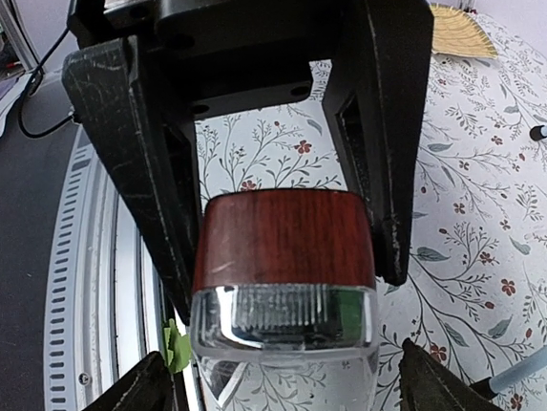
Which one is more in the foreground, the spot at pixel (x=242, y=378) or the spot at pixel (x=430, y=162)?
spot at pixel (x=242, y=378)
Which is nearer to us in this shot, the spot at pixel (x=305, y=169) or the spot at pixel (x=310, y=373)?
spot at pixel (x=310, y=373)
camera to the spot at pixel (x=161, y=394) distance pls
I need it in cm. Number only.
7.2
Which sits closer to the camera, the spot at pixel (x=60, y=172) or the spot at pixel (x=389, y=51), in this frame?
spot at pixel (x=389, y=51)
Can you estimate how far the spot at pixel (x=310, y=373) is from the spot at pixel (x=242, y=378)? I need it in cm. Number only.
1.6
